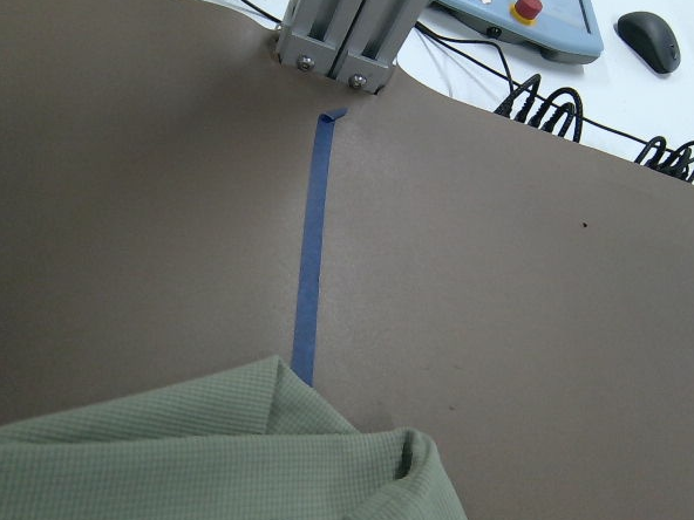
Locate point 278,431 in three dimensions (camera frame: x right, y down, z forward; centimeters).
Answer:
(-2.8, 6.9, 22.0)

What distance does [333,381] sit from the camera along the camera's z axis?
0.782 ft

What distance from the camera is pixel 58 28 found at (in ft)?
0.90

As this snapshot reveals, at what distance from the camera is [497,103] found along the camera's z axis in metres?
0.58

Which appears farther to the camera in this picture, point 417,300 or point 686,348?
point 686,348

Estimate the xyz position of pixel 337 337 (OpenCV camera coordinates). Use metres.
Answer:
(-0.005, 0.036, 0.249)

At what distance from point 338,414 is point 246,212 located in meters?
0.10

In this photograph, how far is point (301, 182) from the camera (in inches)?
11.25

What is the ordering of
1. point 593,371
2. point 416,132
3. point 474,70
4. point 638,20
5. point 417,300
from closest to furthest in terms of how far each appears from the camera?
point 417,300 → point 593,371 → point 416,132 → point 474,70 → point 638,20

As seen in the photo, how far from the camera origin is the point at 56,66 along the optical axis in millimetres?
262

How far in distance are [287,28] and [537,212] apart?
0.624 ft

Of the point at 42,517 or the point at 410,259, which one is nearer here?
the point at 42,517

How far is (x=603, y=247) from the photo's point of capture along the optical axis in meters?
0.36

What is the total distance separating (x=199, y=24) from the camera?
1.022 feet

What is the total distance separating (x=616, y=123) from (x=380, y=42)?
46.5cm

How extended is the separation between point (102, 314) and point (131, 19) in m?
0.17

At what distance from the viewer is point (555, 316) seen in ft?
1.02

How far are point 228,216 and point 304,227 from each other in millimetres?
38

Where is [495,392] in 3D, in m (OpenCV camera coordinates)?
(0.073, 0.066, 0.268)

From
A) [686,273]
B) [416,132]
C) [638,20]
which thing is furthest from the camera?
[638,20]

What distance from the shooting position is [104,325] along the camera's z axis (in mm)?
213

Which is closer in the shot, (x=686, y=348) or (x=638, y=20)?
(x=686, y=348)
